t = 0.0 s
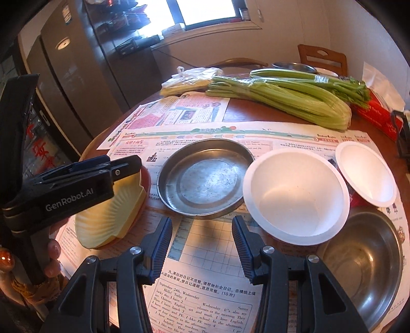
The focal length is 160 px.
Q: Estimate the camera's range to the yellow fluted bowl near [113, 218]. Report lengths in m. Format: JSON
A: {"estimate_m": 0.199}
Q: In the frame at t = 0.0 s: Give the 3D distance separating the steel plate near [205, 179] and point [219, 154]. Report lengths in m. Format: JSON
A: {"estimate_m": 0.052}
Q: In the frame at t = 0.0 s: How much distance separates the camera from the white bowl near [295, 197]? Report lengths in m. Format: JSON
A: {"estimate_m": 0.169}
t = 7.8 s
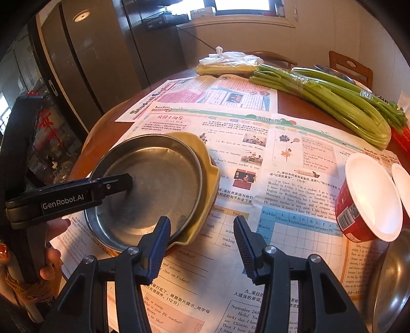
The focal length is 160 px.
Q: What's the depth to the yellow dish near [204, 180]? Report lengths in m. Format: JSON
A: {"estimate_m": 0.143}
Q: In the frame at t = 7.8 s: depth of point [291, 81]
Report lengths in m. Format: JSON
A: {"estimate_m": 0.276}
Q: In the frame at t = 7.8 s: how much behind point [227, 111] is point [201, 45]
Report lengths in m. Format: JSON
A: {"estimate_m": 0.650}
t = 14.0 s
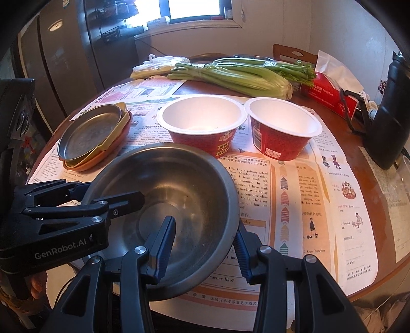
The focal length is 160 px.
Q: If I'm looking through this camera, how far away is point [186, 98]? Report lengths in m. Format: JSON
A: {"estimate_m": 0.202}
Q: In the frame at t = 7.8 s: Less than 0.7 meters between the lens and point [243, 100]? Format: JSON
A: {"estimate": true}
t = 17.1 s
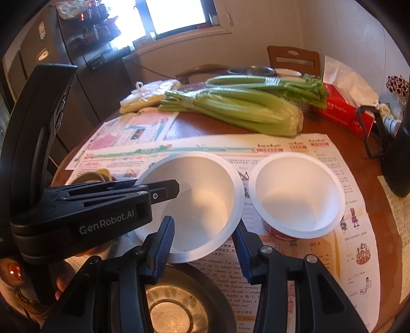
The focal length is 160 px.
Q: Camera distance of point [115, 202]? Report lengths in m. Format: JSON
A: {"estimate_m": 0.067}
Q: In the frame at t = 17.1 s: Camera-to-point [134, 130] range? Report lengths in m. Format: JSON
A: {"estimate_m": 0.396}
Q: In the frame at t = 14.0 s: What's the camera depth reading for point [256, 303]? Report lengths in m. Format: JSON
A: {"estimate_m": 0.095}
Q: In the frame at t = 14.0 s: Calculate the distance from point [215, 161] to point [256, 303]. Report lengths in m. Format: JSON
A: {"estimate_m": 0.133}
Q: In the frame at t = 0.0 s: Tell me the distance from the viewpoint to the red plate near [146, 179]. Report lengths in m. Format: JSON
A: {"estimate_m": 0.210}
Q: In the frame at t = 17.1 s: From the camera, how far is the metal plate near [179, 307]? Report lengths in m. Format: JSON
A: {"estimate_m": 0.124}
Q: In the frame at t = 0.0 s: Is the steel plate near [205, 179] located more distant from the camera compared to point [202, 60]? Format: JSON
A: {"estimate": false}
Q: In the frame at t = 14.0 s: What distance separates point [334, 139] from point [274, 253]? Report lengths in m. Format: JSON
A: {"estimate_m": 0.284}
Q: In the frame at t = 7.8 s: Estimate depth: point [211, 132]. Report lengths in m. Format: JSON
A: {"estimate_m": 0.245}
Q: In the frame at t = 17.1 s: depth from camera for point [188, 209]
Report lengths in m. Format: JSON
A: {"estimate_m": 0.165}
